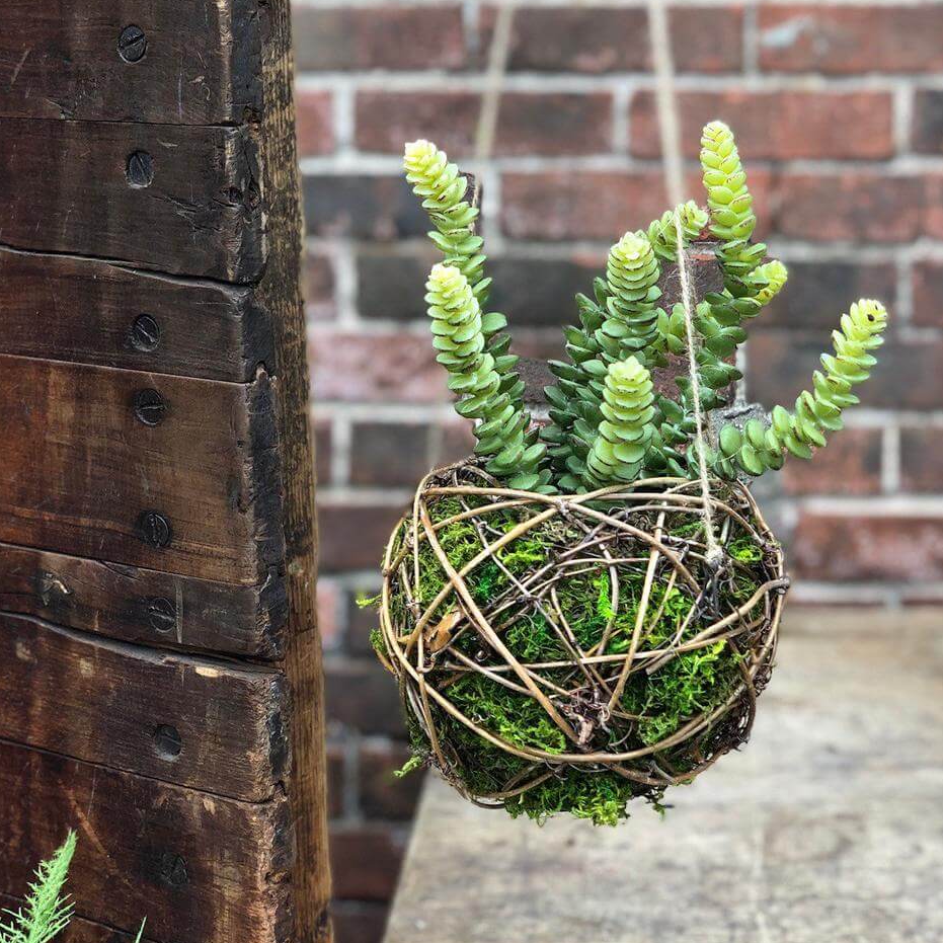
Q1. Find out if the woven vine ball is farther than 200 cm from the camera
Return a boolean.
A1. false

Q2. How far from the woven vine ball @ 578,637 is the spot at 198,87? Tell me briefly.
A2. Somewhere around 29.9 cm.

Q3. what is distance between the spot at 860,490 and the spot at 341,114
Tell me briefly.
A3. Roughly 46.0 cm in a straight line.

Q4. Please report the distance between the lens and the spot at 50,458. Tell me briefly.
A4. 111.7 cm.

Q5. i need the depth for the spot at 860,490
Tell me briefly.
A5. I'd estimate 168.8 cm.

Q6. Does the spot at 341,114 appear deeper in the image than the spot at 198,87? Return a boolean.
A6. true

